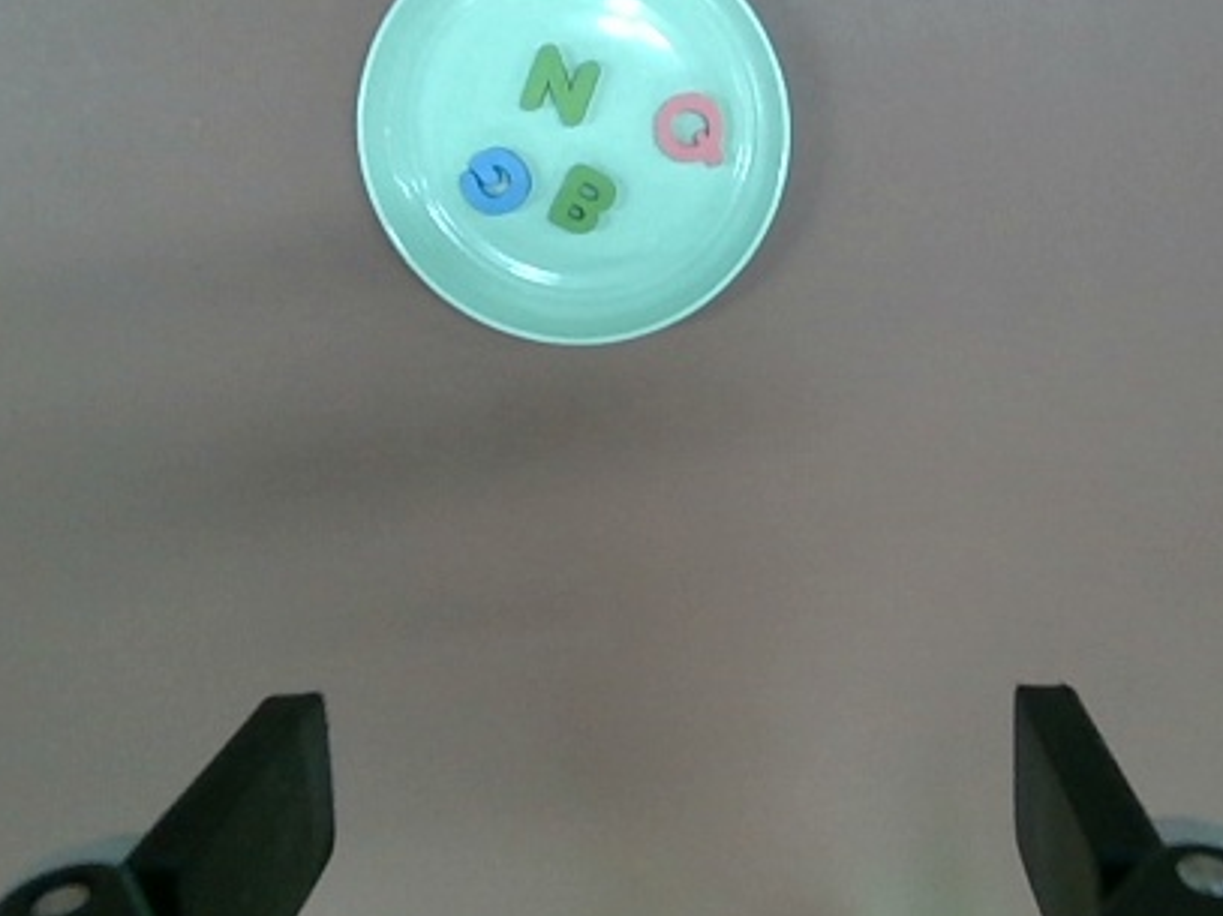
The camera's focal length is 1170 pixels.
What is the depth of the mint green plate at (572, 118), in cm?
53.7
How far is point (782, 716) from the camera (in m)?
0.631
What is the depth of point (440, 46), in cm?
54.3
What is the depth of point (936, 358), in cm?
58.8
